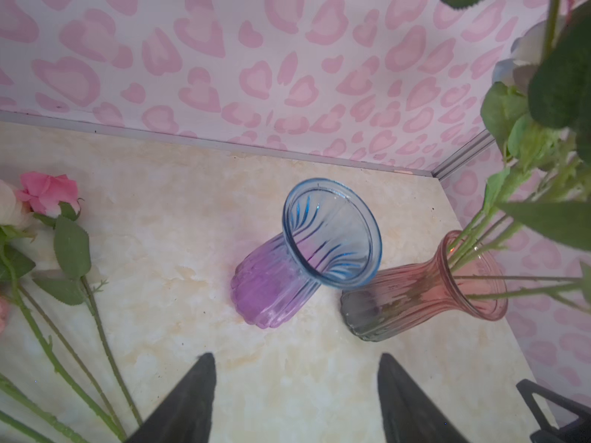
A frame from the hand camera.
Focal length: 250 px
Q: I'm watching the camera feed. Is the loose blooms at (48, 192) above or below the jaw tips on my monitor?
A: above
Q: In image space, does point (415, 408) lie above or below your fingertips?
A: below
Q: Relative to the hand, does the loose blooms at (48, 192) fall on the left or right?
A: left
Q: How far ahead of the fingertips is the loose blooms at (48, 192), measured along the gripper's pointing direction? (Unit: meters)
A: 0.216 metres
